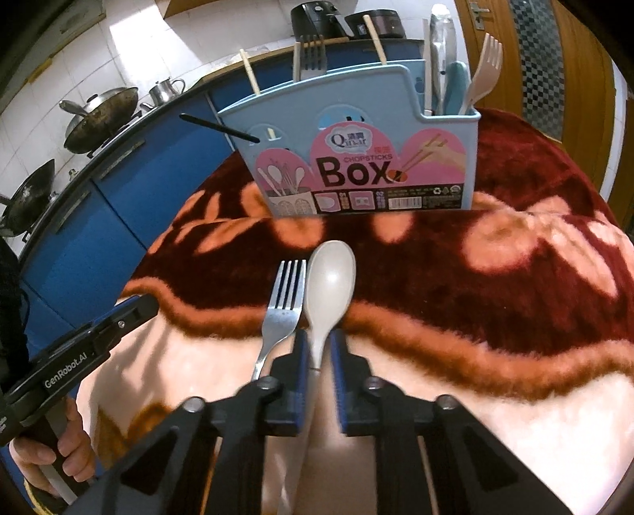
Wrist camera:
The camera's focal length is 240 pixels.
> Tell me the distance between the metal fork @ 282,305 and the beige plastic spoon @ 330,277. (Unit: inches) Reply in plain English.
The estimated distance from the beige plastic spoon @ 330,277 to the metal fork @ 282,305 is 1.4 inches.
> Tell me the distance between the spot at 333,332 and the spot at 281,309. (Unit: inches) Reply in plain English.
The estimated distance from the spot at 281,309 to the spot at 333,332 is 1.8 inches.
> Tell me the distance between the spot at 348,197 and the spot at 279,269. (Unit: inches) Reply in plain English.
The estimated distance from the spot at 279,269 to the spot at 348,197 is 3.1 inches.
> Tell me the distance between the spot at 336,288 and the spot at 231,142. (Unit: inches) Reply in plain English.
The estimated distance from the spot at 231,142 to the spot at 336,288 is 26.1 inches.
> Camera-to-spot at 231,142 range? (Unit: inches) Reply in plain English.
Seen from the camera, the spot at 231,142 lies at a depth of 23.7 inches.
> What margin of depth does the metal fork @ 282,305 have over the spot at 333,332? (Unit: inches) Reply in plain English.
From the camera, the metal fork @ 282,305 is more distant than the spot at 333,332 by 1.3 inches.
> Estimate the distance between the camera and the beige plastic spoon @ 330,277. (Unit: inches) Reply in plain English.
Measured from the camera, the beige plastic spoon @ 330,277 is 5.6 inches away.
